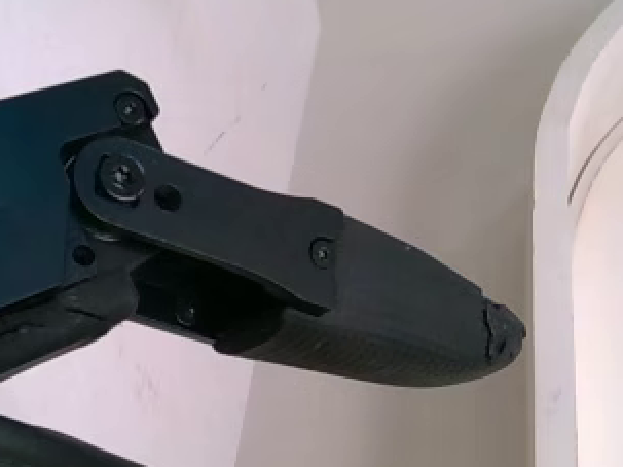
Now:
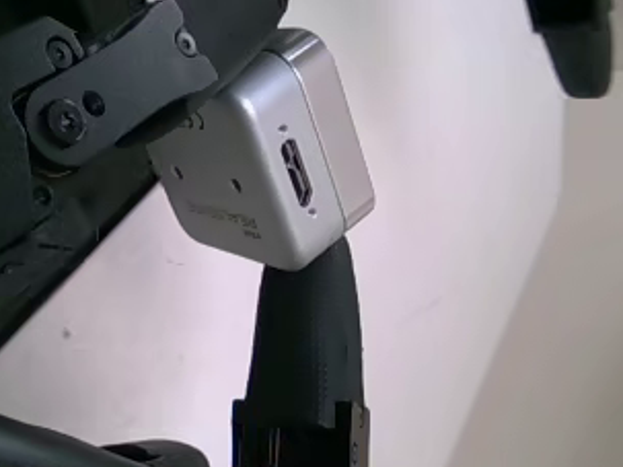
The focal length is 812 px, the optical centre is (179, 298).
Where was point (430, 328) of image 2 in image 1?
[228, 147]
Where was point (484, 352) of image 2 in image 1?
[284, 167]
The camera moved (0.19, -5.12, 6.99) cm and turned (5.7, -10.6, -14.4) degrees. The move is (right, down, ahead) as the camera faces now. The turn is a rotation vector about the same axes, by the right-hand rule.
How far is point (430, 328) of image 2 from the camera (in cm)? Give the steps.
Same point in image 1: (228, 147)
Lens distortion: small
Corrected for the turn = (228, 147) rotated by (-5.7, 10.6, 14.4) degrees = (406, 261)
Parallax in y = 261 - 328 = -67 px
Pixels from centre = 261 - 298 = -37 px
Depth = (focal length * move down - pixels from centre * move ahead) / parallax = (812 * (-5.12) - (-37) * 6.99) / (-67) = (-4157.44 - (-258.63)) / (-67) = -3898.81 / (-67) = 58.2 cm
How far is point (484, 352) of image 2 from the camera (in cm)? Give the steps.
Same point in image 1: (284, 167)
Lens distortion: small
Corrected for the turn = (284, 167) rotated by (-5.7, 10.6, 14.4) degrees = (460, 295)
Parallax in y = 295 - 352 = -57 px
Pixels from centre = 295 - 298 = -3 px
Depth = (focal length * move down - pixels from centre * move ahead) / parallax = (812 * (-5.12) - (-3) * 6.99) / (-57) = (-4157.44 - (-20.97)) / (-57) = -4136.47 / (-57) = 72.6 cm
